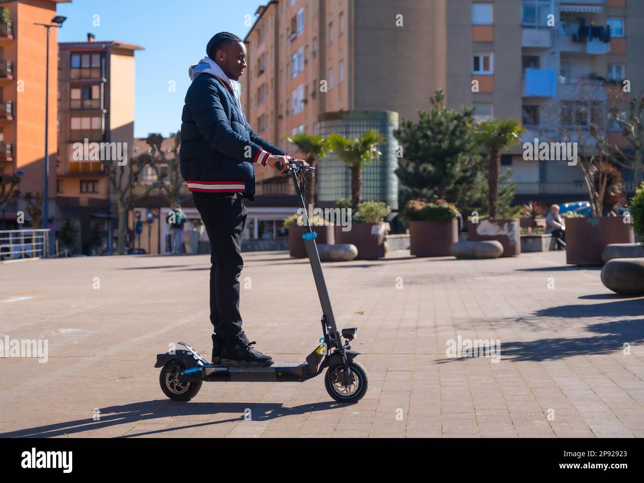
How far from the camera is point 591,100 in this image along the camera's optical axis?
4830 cm

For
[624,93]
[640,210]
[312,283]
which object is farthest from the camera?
[624,93]

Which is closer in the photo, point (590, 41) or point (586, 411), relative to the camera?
point (586, 411)

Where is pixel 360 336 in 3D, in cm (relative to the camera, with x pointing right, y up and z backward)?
(37, -90, -802)

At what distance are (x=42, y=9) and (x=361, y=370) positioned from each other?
62761mm

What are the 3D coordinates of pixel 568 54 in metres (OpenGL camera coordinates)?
(15.93, 12.07, -54.21)

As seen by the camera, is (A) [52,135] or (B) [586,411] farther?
(A) [52,135]

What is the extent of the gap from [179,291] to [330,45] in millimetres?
40896

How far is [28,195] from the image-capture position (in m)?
53.7

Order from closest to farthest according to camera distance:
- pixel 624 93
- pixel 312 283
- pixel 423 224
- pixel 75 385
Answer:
1. pixel 75 385
2. pixel 312 283
3. pixel 423 224
4. pixel 624 93

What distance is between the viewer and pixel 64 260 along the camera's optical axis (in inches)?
1106

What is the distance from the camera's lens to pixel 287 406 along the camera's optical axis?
4930 millimetres

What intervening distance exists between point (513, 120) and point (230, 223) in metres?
23.9

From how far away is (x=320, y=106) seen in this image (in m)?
53.6

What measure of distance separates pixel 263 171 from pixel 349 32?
22733 millimetres

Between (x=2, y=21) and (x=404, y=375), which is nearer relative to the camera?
(x=404, y=375)

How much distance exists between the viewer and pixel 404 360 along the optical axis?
6502 millimetres

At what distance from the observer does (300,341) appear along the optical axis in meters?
7.61

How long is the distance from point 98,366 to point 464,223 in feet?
103

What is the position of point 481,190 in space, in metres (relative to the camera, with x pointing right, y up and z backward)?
(7.11, 2.27, -37.57)

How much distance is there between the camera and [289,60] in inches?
2482

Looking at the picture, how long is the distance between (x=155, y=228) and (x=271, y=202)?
13688mm

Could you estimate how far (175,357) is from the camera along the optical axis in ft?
16.6
